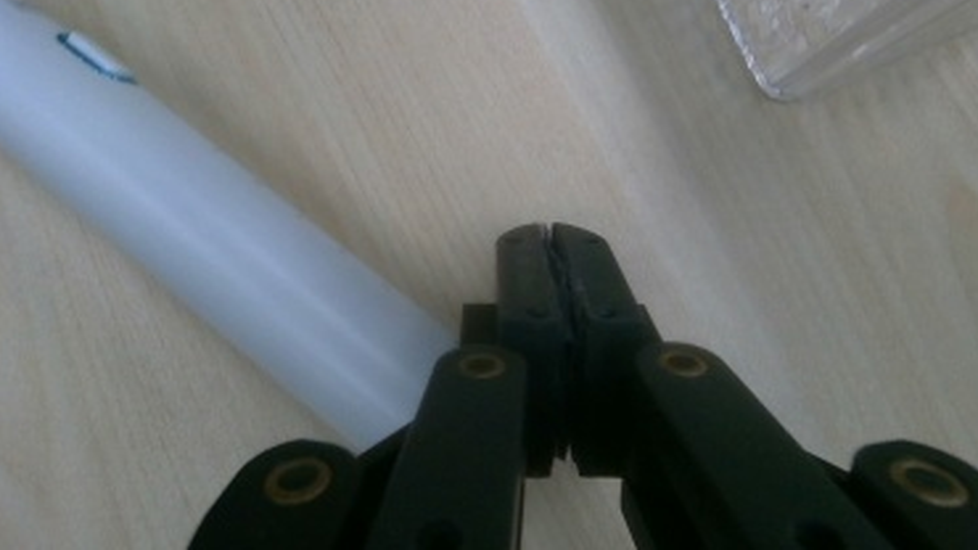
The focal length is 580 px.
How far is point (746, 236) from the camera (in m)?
0.12
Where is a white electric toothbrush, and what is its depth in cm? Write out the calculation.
Location: (289, 297)
Edges: (121, 247), (208, 144)
Span in the image = √((208 - 121)² + (247 - 144)²) = 135 px
Physical span ≈ 2.5 cm
Depth = focal length × physical span / span in the image = 580 × 2.5 / 135 = 10.7 cm
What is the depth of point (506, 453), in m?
0.06
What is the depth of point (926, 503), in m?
0.05
